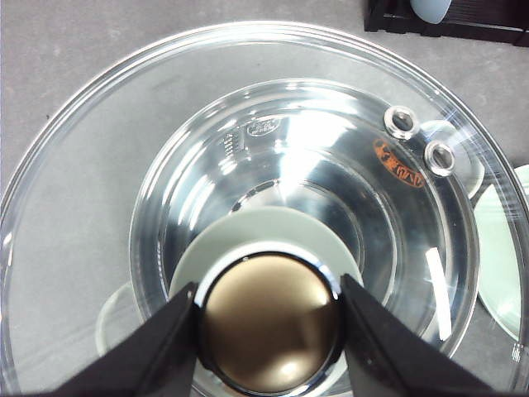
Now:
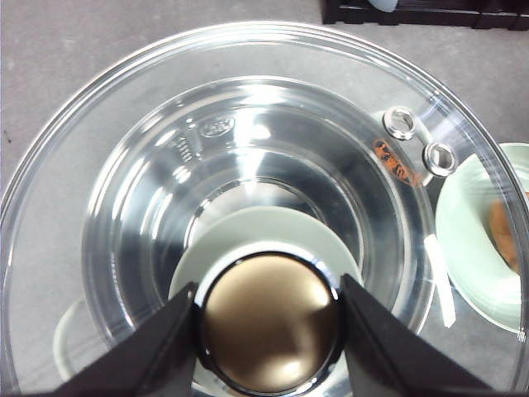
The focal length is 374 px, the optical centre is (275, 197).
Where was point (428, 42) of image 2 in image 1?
[469, 56]
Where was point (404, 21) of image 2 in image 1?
[446, 33]
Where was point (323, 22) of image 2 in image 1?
[364, 30]
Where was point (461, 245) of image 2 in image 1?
[490, 261]
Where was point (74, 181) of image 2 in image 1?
[112, 169]
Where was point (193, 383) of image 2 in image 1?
on the gripper
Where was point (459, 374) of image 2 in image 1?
on the gripper
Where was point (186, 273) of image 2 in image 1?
moved
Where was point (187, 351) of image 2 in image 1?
on the gripper
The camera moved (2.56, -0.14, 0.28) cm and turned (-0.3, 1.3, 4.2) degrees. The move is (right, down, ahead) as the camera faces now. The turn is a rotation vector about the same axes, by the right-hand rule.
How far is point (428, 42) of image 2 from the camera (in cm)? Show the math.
In image 1: (469, 56)
Lens distortion: small
Without the rotation = (469, 56) rotated by (0.3, -1.3, -4.2) degrees = (448, 42)
Shift in x = 448 - 428 = 20 px
Pixels from centre = 448 - 275 = 173 px
Depth = (focal length * move right - pixels from centre * move ahead) / shift = (374 * 2.56 - 173 * 0.28) / 20 = (957.44 - 48.44) / 20 = 909 / 20 = 45.5 cm
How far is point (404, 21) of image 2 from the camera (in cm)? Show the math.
In image 1: (446, 33)
Lens distortion: small
Without the rotation = (446, 33) rotated by (0.3, -1.3, -4.2) degrees = (424, 21)
Shift in x = 424 - 404 = 20 px
Pixels from centre = 424 - 275 = 149 px
Depth = (focal length * move right - pixels from centre * move ahead) / shift = (374 * 2.56 - 149 * 0.28) / 20 = (957.44 - 41.72) / 20 = 915.72 / 20 = 45.8 cm
